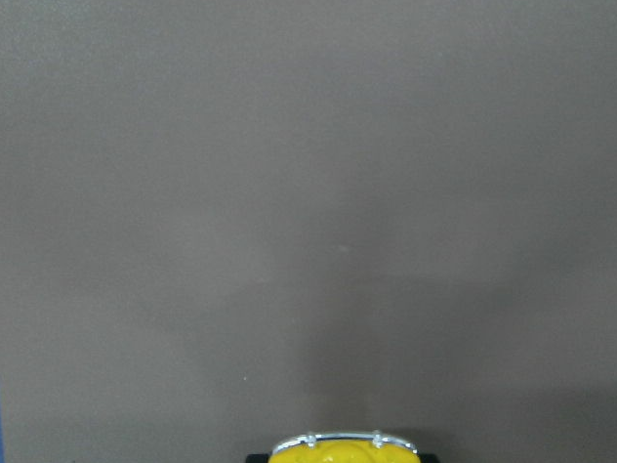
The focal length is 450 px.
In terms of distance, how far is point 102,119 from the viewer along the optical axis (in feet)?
0.540

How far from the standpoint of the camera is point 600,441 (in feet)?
0.608

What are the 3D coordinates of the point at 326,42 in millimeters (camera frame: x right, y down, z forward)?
(7, -69, 166)

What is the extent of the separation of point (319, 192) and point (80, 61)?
0.098m

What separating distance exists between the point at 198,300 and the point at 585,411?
0.163m

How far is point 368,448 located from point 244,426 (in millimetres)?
57

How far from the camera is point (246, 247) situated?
0.171m

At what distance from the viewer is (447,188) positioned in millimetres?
173

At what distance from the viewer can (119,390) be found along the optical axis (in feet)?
0.571

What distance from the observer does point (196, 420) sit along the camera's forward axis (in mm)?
177

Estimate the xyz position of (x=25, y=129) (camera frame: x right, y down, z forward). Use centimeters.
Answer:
(-10.2, -3.7, 16.4)

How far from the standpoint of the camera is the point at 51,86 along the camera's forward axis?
163 mm

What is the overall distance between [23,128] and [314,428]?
157 millimetres

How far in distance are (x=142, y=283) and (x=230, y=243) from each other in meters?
0.037

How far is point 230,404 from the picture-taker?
17.7cm

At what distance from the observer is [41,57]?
162 mm

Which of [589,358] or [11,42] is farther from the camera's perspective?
[589,358]

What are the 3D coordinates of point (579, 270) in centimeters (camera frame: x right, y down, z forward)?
(10.7, 1.5, 17.8)

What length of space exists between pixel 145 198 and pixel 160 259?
0.91 inches
